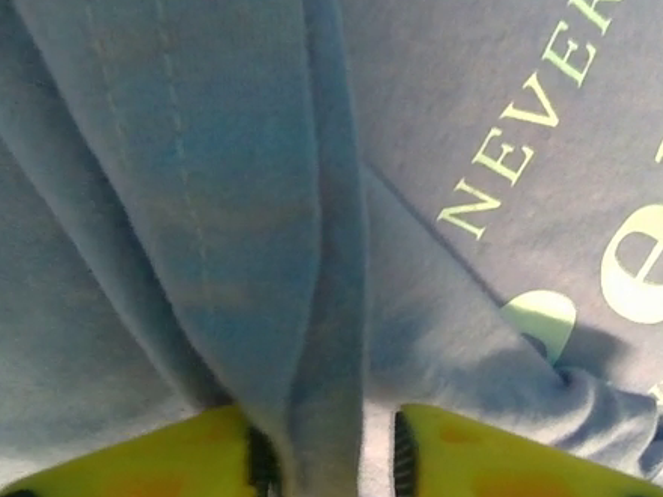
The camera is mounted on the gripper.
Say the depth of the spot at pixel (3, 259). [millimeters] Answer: Around 82 millimeters.
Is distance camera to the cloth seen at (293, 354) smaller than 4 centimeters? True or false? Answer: False
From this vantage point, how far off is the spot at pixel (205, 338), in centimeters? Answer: 8.1 centimeters from the camera.
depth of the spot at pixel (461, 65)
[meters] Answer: That's 0.094 meters.
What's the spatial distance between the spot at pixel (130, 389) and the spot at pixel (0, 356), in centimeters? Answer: Somewhere around 2.1 centimeters.
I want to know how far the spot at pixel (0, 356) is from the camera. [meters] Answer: That's 0.087 meters.
